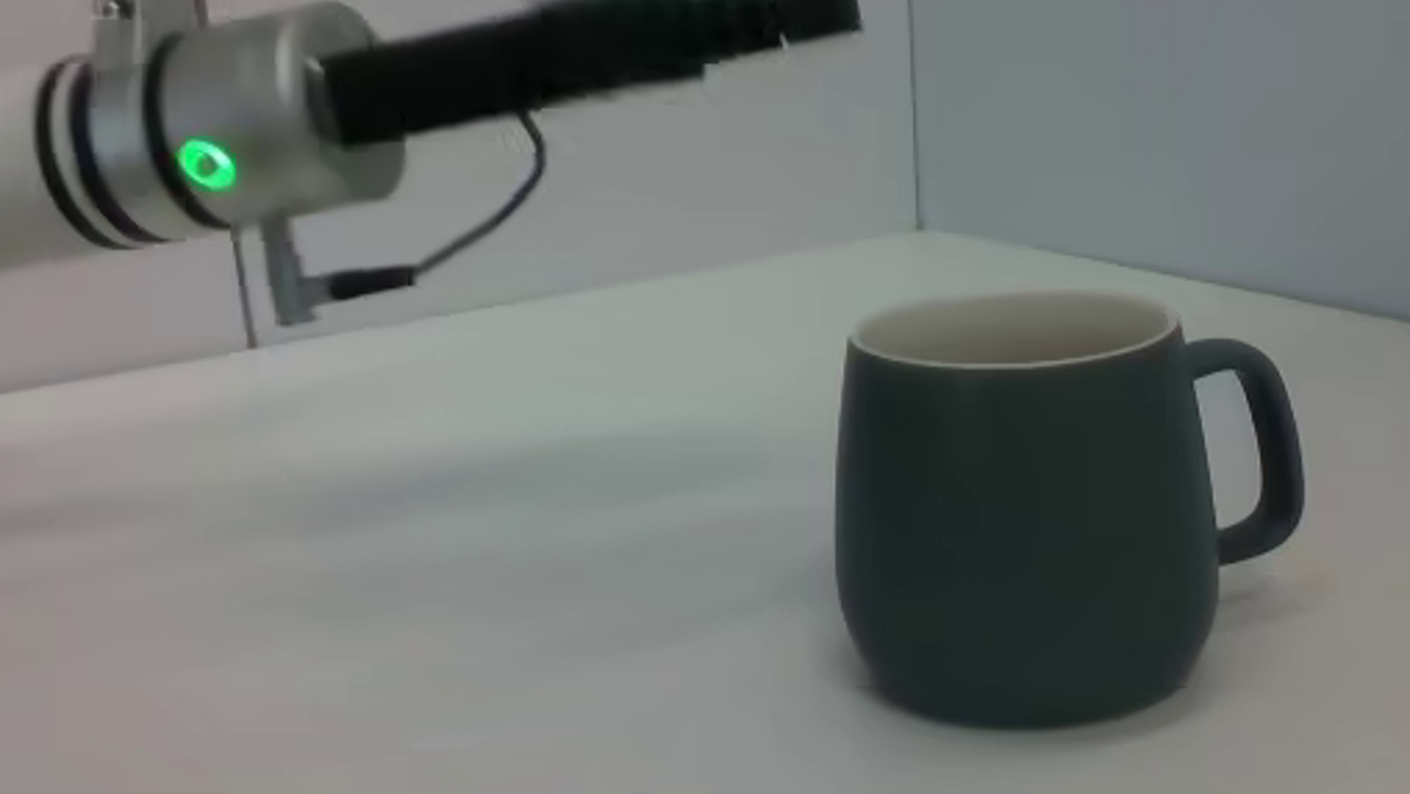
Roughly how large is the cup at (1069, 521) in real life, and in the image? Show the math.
Physical size ≈ 11.3 cm
Edges: (1069, 292), (1069, 725)
Size in the image = 725 - 292 = 433 px
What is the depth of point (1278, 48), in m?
0.790
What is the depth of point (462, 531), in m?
0.561
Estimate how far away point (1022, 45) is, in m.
0.955
